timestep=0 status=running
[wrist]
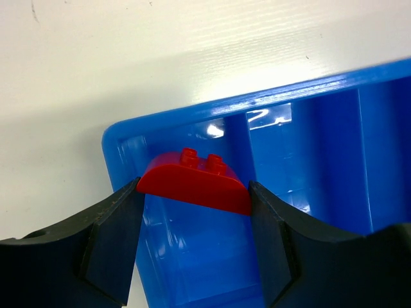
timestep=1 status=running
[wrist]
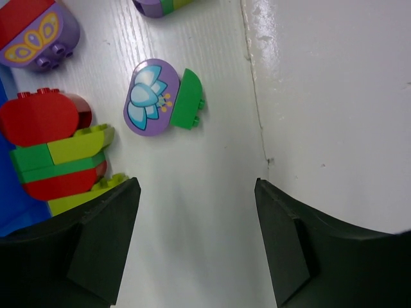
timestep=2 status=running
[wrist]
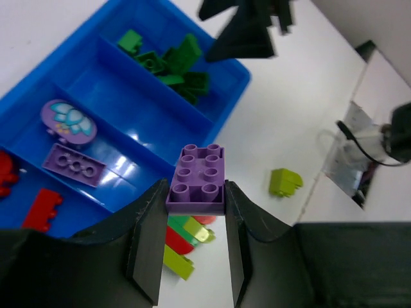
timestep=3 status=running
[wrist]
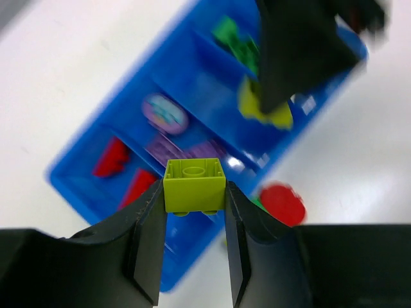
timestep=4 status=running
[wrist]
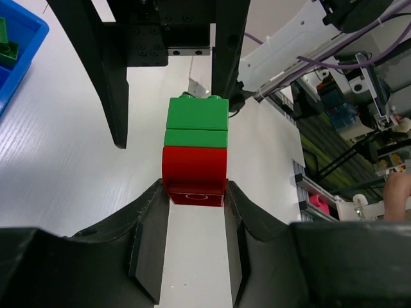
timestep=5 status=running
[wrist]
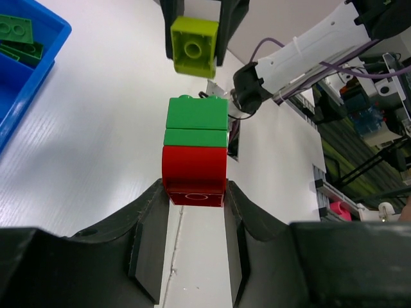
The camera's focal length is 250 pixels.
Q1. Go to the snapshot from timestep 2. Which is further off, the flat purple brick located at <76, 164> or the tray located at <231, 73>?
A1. tray

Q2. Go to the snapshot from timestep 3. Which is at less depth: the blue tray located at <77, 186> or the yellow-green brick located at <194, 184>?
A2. yellow-green brick

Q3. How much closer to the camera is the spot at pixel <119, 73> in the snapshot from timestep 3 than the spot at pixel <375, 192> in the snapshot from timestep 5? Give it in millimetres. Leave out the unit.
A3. 3300

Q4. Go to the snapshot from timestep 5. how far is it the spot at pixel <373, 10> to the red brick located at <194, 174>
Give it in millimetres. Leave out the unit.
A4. 430

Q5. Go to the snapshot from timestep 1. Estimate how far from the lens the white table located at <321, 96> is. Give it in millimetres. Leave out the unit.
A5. 241

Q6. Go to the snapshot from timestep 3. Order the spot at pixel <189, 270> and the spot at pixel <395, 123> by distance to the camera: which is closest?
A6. spot at pixel <189, 270>

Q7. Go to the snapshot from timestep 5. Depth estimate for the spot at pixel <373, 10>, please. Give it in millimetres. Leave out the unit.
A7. 380

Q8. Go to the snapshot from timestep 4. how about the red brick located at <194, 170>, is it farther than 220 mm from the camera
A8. No.

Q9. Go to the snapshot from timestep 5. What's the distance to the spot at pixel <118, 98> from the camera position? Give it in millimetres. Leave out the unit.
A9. 472

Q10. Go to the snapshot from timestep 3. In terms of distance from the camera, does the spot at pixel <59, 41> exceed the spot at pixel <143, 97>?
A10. Yes.

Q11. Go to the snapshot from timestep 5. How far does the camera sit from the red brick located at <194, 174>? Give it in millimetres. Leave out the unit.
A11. 125

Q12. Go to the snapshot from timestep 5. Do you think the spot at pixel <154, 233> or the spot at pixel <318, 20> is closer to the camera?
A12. spot at pixel <154, 233>

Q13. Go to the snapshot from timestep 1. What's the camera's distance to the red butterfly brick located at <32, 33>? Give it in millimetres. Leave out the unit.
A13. 187

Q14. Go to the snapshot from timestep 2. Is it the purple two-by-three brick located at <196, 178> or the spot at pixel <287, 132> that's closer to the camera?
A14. purple two-by-three brick located at <196, 178>

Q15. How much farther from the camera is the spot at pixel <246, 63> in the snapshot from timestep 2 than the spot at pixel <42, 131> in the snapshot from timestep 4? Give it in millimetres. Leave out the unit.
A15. 93

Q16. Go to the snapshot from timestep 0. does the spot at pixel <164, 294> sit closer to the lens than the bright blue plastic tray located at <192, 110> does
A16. No.

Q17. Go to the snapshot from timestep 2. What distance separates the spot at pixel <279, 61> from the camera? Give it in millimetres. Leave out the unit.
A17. 500

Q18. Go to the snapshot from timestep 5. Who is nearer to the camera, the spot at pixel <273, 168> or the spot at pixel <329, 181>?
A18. spot at pixel <273, 168>

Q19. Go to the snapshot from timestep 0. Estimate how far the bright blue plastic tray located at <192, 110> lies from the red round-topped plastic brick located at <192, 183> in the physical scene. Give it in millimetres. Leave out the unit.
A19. 44

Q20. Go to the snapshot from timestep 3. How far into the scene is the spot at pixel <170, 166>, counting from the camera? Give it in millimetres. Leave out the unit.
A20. 146

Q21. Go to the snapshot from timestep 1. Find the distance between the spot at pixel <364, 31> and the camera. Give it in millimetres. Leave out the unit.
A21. 231

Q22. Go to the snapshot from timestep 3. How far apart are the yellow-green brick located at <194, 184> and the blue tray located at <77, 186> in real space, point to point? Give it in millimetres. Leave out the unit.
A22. 242

